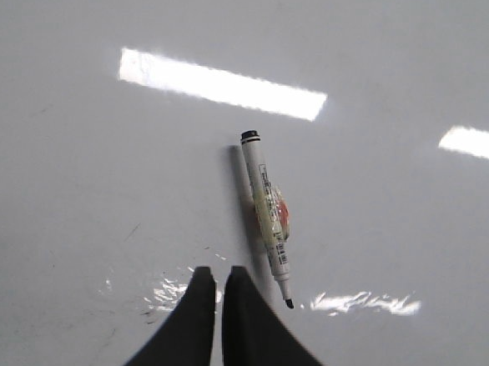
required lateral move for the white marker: right
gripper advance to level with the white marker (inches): 7.4
